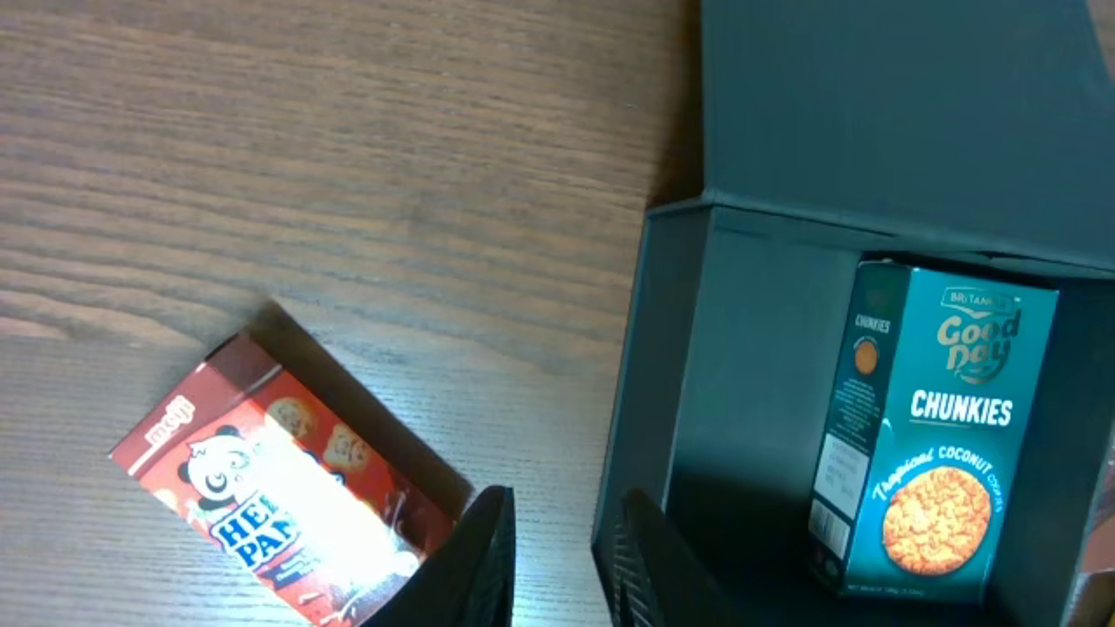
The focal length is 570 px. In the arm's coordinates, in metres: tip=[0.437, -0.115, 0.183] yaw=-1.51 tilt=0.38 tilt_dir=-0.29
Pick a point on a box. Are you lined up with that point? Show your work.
Box: at (241, 451)
Going straight down, the gripper lands at: (507, 343)
Gap right in the image ≈ -0.113 m
Gap up in the image ≈ -0.039 m
Image right, in the arm's axes = (cos(yaw), sin(yaw)) = (cos(-1.51), sin(-1.51)) = (0.061, -0.998)
Image up, in the arm's axes = (-sin(yaw), cos(yaw)) = (0.998, 0.061)
Move = gap right × image right + gap up × image up = -0.113 × (0.061, -0.998) + (-0.039) × (0.998, 0.061) = (-0.046, 0.110) m
Goal = tip + move = (0.437, -0.115) + (-0.046, 0.110) = (0.391, -0.005) m
Distance to move = √((-0.046)² + 0.110²) = 0.119 m
Lined up (within 0.02 m)? 0.119 ≥ 0.02, so no
